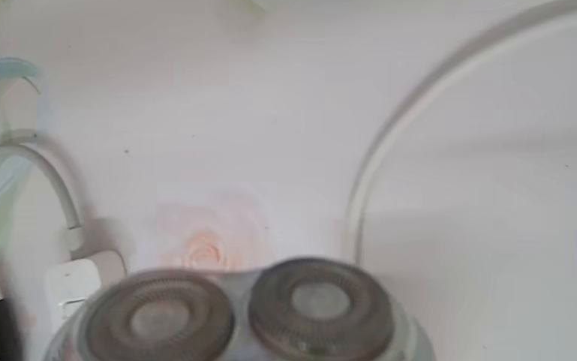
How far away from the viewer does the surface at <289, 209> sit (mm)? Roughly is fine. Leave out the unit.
282
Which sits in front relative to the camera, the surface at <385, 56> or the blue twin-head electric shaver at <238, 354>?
blue twin-head electric shaver at <238, 354>
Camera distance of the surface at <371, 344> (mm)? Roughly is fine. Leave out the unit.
69
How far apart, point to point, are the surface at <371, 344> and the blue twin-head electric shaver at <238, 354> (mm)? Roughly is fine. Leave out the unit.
17
